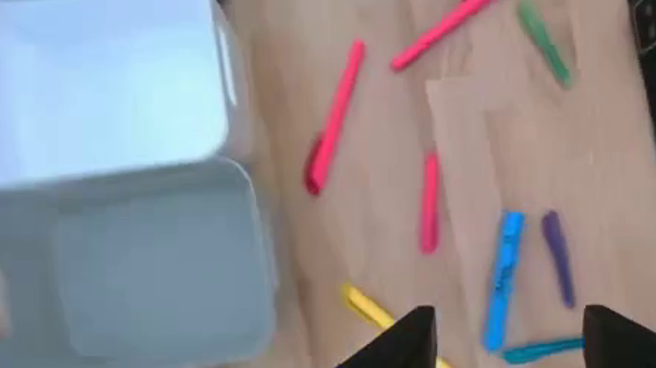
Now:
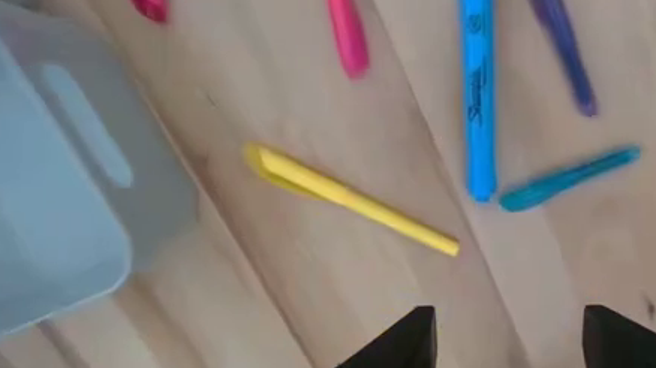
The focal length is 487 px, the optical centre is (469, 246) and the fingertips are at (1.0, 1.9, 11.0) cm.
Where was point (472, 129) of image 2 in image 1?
[495, 302]
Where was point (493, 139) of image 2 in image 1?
[507, 311]
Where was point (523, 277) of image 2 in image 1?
out of view
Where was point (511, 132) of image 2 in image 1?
[518, 309]
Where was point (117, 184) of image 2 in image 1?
[273, 289]
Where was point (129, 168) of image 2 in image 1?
[278, 280]
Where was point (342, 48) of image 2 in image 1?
[421, 235]
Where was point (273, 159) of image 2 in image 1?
[357, 295]
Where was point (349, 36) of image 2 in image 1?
[430, 230]
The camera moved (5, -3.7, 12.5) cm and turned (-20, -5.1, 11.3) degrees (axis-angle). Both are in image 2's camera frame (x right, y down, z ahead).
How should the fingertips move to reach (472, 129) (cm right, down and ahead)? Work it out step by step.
Match in image 1: (495, 302)
Lens distortion: small
With the camera's turn undone = (495, 302) rotated by (20, 5.1, -11.3) degrees = (534, 119)
Disparity in x = 534 − 472 = 62 px
Pixels from centre = 534 − 469 = 65 px
Depth = (focal length × move right − pixels from centre × move ahead) / disparity = (487 × 5 − 65 × 12.5) / 62 = (2435 − 812.5) / 62 = 1622.5 / 62 = 26.2 cm
Right of the camera = (x − centre x) × depth / focal length = (472 − 469) × 26.2 / 487 = 0.2 cm
Down from the camera = (y − centre y) × depth / focal length = (129 − 246) × 26.2 / 487 = -6.3 cm
From the fingertips = (right, down, depth) − fingertips = (0.2, -6.3, 26.2) − (1.0, 1.9, 11.0) = (-0.8, -8.2, 15.2) cm
Between the fingers? no
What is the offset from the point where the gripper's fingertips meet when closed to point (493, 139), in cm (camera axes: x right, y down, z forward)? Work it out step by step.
Match in image 1: (507, 311)
Lens distortion: small
With the camera's turn undone = (507, 311) rotated by (20, 5.1, -11.3) degrees = (547, 126)
Disparity in x = 547 − 493 = 54 px
Pixels from centre = 547 − 469 = 78 px
Depth = (focal length × move right − pixels from centre × move ahead) / disparity = (487 × 5 − 78 × 12.5) / 54 = (2435 − 975) / 54 = 1460 / 54 = 27.0 cm
Right of the camera = (x − centre x) × depth / focal length = (493 − 469) × 27.0 / 487 = 1.3 cm
Down from the camera = (y − centre y) × depth / focal length = (139 − 246) × 27.0 / 487 = -5.9 cm
From the fingertips = (right, down, depth) − fingertips = (1.3, -5.9, 27.0) − (1.0, 1.9, 11.0) = (0.3, -7.8, 16.0) cm
Between the fingers? no
